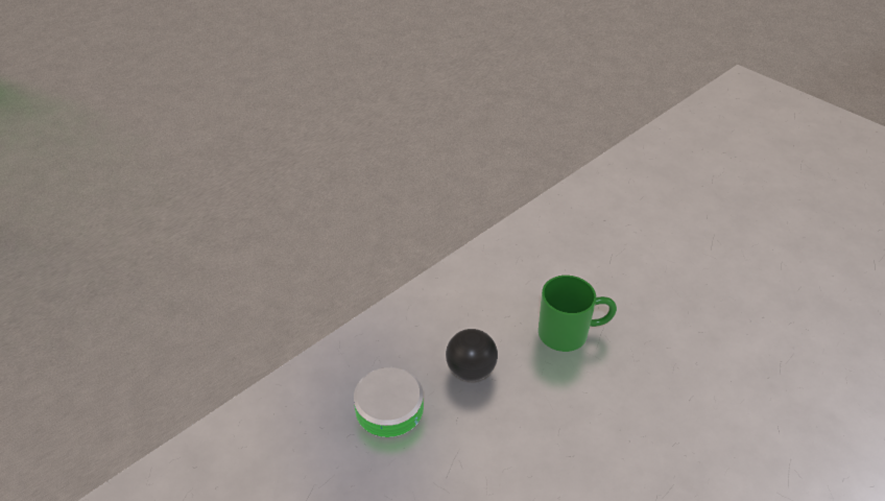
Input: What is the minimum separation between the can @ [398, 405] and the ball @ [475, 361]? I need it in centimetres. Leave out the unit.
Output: 4
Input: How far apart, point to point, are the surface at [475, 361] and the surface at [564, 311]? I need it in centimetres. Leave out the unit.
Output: 18
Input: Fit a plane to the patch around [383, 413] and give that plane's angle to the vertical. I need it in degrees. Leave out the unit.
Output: 90
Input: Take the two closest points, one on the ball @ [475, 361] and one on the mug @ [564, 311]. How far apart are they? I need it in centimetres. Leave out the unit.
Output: 8
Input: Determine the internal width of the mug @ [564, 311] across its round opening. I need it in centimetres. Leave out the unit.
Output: 6
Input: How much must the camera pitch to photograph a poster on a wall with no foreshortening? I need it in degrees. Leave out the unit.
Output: 44
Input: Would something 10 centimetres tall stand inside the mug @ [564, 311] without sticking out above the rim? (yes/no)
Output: no
